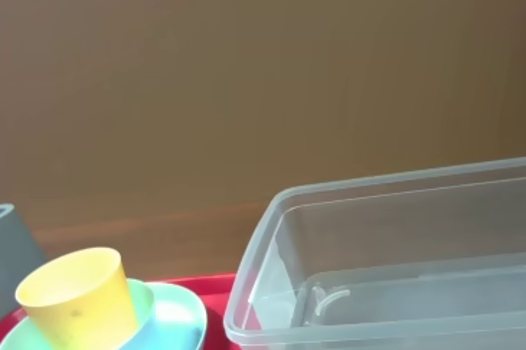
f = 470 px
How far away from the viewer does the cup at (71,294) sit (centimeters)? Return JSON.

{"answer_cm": 33.4}

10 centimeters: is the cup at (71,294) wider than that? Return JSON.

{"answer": false}

